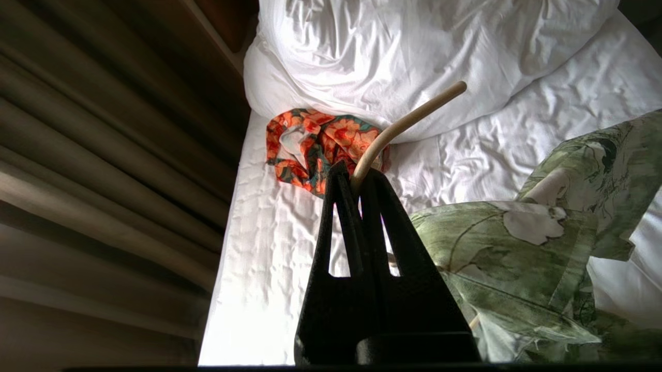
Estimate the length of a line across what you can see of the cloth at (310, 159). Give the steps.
True size ≈ 22.3 cm
Edges: (299, 186), (329, 115)
Apparent size = √((329 - 299)² + (186 - 115)²) = 77 px
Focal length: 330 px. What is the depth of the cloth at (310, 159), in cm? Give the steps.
Depth = focal length × true size / apparent size = 330 × 22.3 / 77 = 95.6 cm
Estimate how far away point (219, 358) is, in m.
0.813
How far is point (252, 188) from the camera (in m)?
1.095
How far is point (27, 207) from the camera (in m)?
1.167
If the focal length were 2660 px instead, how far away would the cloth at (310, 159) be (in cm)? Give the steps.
Depth = focal length × true size / apparent size = 2660 × 22.3 / 77 = 770.4 cm
